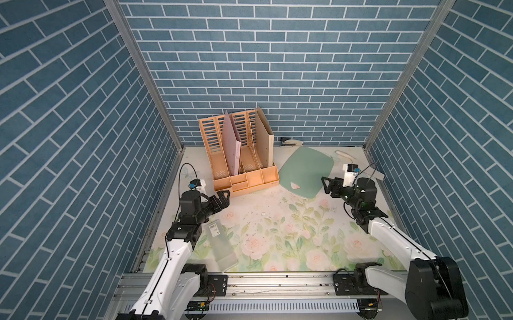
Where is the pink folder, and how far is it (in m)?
(232, 154), 0.922 m
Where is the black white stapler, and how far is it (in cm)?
(294, 143), 123.7 cm
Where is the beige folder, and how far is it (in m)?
(264, 146), 0.974 m
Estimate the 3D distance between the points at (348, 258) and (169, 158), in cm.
106.6
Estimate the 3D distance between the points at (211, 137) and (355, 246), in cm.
87.2
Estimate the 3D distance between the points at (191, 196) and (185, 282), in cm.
25.6
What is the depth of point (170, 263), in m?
0.490
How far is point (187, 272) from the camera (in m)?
0.641
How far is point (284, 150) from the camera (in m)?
1.224
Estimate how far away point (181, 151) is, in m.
1.250
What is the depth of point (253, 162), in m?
1.141
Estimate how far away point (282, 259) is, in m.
0.816
